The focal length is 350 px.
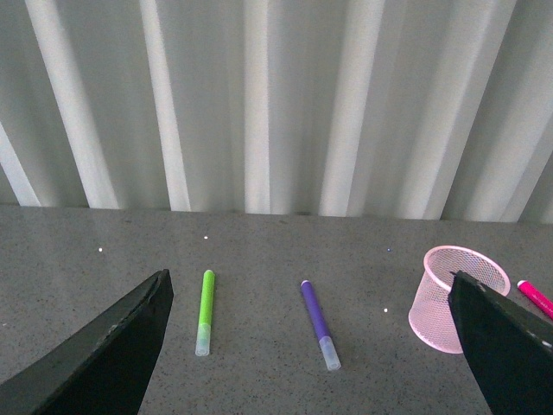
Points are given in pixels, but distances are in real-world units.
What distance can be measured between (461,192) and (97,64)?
0.689 metres

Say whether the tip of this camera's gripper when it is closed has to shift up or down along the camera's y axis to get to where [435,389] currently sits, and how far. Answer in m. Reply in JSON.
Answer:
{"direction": "down", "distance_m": 0.170}

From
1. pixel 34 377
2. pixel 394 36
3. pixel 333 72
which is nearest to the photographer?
pixel 34 377

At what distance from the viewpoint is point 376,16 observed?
478 millimetres

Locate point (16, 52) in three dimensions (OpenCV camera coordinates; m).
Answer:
(-0.408, -0.252, 0.538)

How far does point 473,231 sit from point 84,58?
0.732 m

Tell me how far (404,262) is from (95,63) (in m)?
0.585

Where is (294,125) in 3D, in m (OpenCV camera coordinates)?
(0.031, -0.148, 0.587)

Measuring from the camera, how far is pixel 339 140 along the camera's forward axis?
590 mm

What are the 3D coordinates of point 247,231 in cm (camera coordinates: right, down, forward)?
(-5.1, 3.3, 62.0)

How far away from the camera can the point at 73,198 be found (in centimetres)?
69.8

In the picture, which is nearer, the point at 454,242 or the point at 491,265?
the point at 491,265

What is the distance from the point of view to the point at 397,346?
0.418 m

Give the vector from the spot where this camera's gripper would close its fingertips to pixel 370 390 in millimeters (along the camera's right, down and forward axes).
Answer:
(92, 169, 265)

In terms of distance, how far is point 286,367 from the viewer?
1.269 ft

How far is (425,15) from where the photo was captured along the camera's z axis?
1.663 ft

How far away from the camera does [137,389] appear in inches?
3.21

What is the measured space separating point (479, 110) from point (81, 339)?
662 mm

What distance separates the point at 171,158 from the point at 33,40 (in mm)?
267

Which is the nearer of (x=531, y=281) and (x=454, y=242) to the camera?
(x=531, y=281)

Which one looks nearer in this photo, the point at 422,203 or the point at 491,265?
the point at 491,265

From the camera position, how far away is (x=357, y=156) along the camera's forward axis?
0.598 m

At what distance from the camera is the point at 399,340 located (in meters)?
0.425

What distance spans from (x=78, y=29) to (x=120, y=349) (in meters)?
0.577

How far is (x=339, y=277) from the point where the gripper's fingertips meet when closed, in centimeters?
43.3

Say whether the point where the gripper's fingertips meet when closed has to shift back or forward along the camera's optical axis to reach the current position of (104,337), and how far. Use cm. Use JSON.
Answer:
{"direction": "back", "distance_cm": 3.2}

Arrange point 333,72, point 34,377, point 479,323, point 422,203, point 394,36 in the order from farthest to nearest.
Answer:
point 422,203
point 333,72
point 394,36
point 479,323
point 34,377
